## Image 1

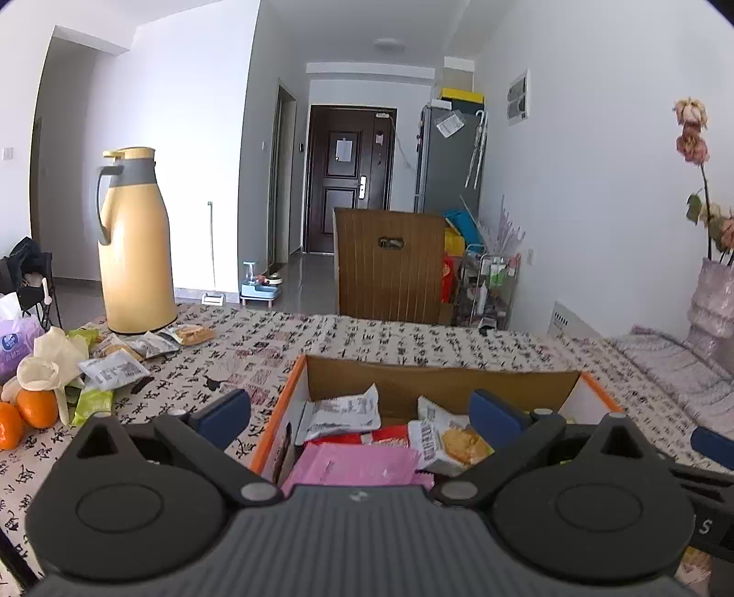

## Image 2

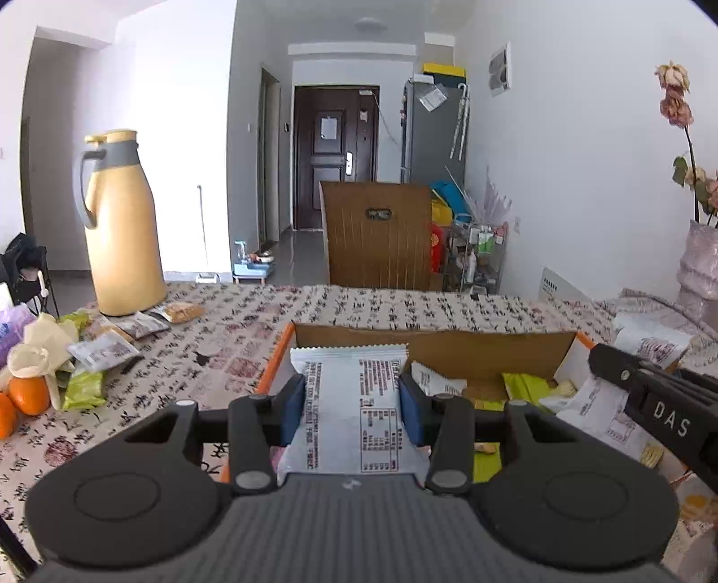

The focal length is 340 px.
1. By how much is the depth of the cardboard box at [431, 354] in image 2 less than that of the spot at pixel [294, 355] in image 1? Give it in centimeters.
14.6 centimetres
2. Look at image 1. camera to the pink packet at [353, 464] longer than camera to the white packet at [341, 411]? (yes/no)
no
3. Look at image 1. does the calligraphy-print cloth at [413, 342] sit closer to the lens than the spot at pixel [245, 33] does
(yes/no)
yes
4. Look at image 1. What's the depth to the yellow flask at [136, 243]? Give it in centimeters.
45.4 centimetres
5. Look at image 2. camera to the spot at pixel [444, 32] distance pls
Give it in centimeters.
263.3 centimetres
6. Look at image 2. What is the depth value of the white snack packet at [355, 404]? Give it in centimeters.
12.7 centimetres
